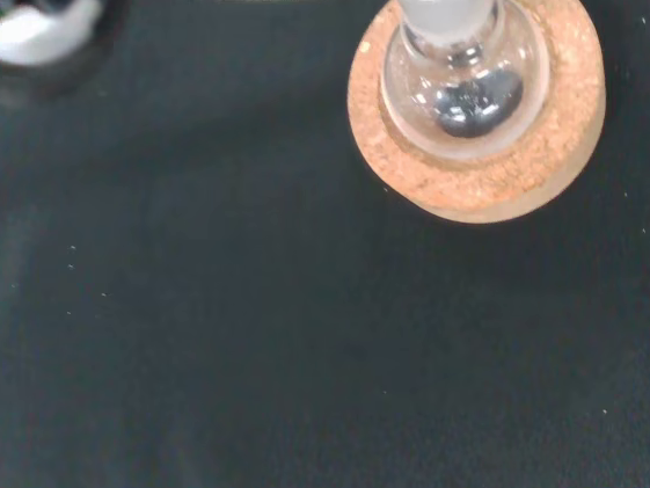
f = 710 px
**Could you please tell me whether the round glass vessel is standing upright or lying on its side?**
Standing upright

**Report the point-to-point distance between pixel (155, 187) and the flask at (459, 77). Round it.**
14 cm

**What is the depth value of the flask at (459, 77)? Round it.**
20 cm

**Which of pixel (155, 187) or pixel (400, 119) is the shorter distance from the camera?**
Pixel (400, 119)

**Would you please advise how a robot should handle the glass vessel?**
Grip it gently by the neck and lift it straight up, as glass can break easily.

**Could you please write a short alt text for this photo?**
A clear round glass vessel rests in a cork ring on a dark surface.

